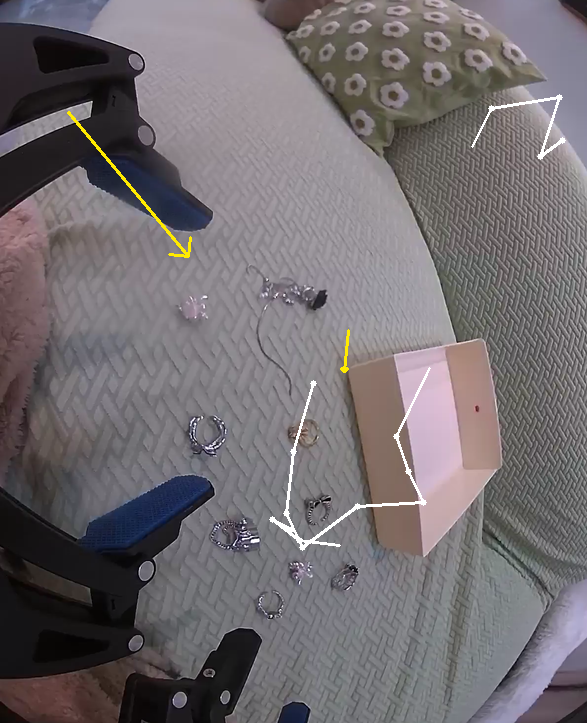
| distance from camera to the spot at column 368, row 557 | 22 centimetres |
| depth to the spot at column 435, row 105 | 32 centimetres |
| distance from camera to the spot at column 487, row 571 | 30 centimetres |
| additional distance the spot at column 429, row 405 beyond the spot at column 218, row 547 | 15 centimetres |
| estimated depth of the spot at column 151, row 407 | 16 centimetres |
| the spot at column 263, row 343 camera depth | 21 centimetres |
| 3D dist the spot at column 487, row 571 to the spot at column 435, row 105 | 73 centimetres |
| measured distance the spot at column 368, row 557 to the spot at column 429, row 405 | 17 centimetres |
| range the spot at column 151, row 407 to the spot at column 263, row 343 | 9 centimetres |
